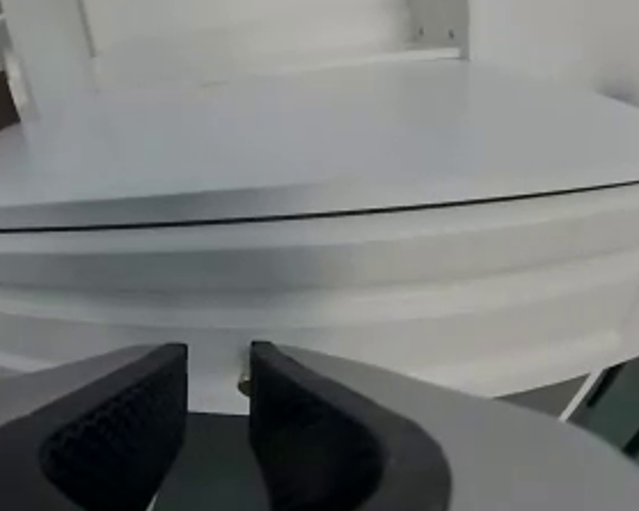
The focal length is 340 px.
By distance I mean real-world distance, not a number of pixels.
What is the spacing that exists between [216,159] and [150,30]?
1.983 feet

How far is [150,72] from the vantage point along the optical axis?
58.6cm

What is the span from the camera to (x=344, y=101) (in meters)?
0.27

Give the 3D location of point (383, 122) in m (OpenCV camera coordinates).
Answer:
(0.044, -0.082, 0.214)

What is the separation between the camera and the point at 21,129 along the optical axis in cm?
33.6

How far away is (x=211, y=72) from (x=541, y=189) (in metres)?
0.65

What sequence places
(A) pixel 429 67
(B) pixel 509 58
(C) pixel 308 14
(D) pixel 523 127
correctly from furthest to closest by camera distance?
1. (C) pixel 308 14
2. (B) pixel 509 58
3. (A) pixel 429 67
4. (D) pixel 523 127

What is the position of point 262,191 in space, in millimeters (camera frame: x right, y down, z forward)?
(-23, -27, 143)

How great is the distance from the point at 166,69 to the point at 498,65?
60.0 centimetres

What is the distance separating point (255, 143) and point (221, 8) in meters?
0.55

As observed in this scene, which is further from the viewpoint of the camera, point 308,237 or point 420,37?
point 420,37

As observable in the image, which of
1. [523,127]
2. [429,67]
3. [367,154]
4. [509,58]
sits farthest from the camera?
[509,58]

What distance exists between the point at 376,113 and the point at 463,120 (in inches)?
2.28

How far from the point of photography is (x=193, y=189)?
14.1cm

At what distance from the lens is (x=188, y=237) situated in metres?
0.14

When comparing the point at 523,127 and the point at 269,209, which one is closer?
the point at 269,209

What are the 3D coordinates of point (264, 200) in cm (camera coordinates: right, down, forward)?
(-2.3, -2.3, 14.4)

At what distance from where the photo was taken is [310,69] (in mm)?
444

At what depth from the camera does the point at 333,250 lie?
15.1cm

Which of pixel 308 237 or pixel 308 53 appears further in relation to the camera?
pixel 308 53

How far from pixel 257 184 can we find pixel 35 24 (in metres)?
0.59

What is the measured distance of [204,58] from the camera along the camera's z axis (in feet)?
1.93

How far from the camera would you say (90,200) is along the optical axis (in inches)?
5.35
